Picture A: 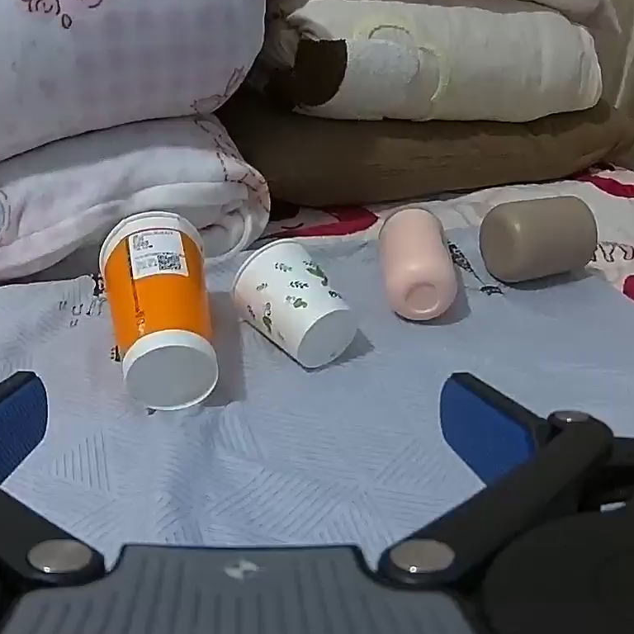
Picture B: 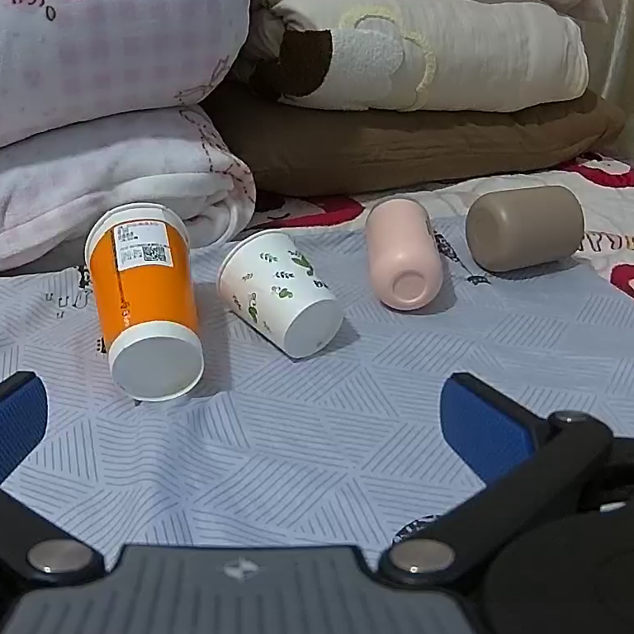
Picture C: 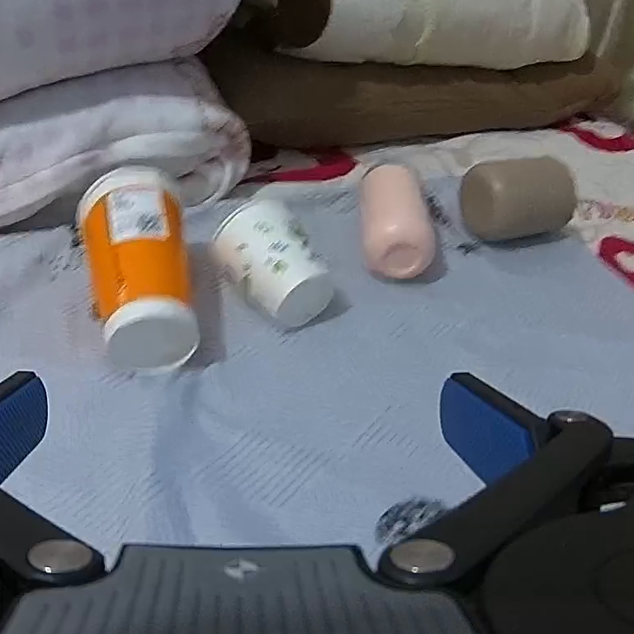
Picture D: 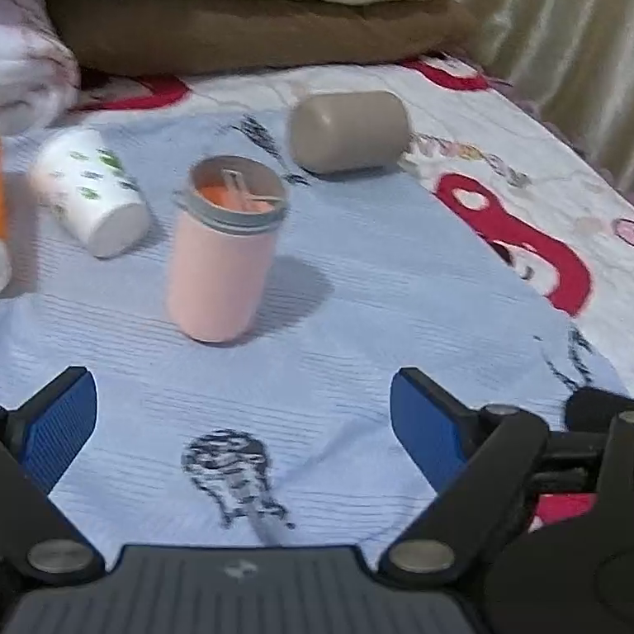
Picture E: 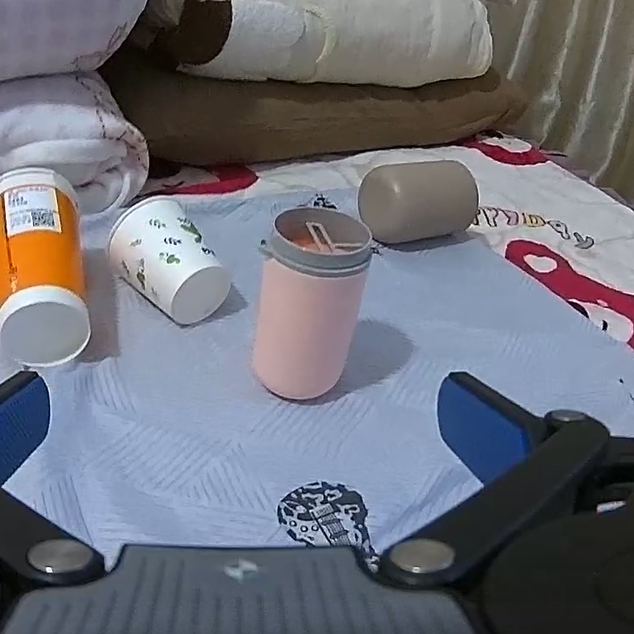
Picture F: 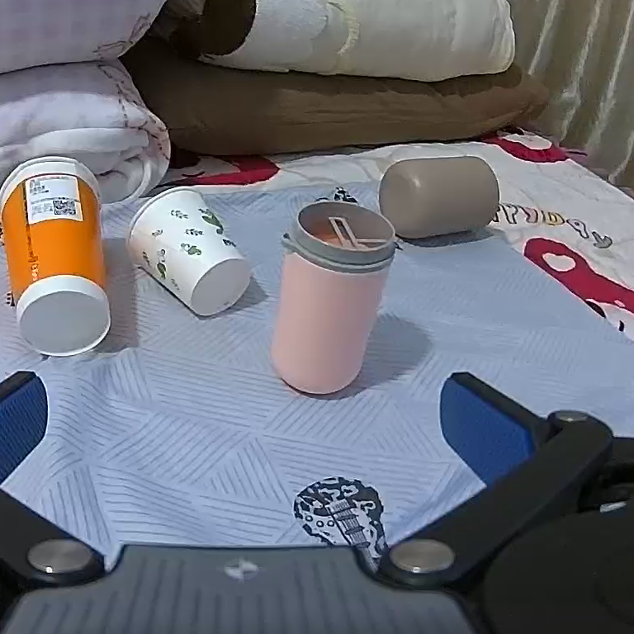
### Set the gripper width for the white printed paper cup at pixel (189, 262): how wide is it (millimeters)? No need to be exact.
Approximately 65 mm

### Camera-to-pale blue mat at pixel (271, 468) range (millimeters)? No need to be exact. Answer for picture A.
Approximately 352 mm

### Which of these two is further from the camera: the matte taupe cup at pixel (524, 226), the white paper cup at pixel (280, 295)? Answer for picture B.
The matte taupe cup

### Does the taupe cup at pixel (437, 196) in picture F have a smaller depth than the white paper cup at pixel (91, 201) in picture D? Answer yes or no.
No

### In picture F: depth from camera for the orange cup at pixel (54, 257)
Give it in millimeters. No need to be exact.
Approximately 381 mm

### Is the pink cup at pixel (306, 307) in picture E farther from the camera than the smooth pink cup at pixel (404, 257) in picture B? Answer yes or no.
No

